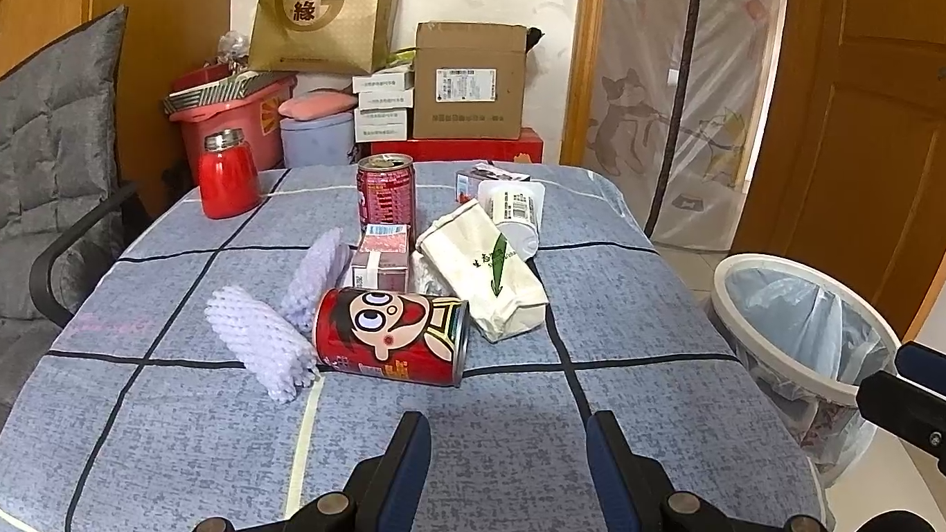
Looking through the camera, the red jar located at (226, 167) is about 0.404 m away.
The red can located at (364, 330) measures 0.048 m across.
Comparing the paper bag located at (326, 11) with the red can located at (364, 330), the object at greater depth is the paper bag.
